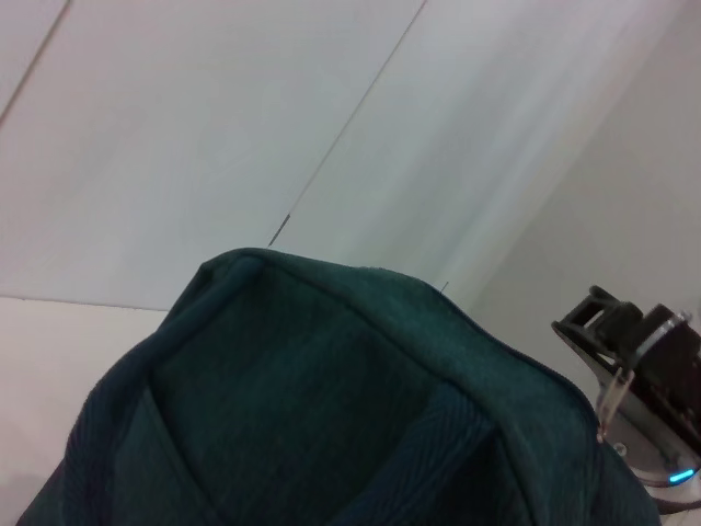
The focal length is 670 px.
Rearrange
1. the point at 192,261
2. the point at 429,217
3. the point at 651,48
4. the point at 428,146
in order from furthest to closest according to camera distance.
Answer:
1. the point at 651,48
2. the point at 429,217
3. the point at 428,146
4. the point at 192,261

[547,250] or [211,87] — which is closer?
[211,87]

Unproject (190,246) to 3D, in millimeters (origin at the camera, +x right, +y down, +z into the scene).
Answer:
(-151, -20, 660)

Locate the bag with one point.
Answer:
[329, 416]

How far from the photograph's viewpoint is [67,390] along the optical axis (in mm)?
465

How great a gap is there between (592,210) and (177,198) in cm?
139.1

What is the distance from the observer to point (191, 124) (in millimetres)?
559

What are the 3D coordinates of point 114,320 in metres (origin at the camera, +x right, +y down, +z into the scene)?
(-0.207, 0.049, 0.608)

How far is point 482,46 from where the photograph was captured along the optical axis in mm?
897

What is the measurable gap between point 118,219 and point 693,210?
5.031 ft

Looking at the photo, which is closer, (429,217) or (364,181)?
(364,181)

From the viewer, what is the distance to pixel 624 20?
51.21 inches

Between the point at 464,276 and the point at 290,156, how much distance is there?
36.87 inches

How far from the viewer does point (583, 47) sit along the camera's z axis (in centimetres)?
121.7

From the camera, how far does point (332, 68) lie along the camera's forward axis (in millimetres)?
664

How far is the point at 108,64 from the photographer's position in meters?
0.462

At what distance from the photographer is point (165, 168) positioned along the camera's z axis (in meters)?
0.567

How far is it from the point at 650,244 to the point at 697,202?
0.150 meters
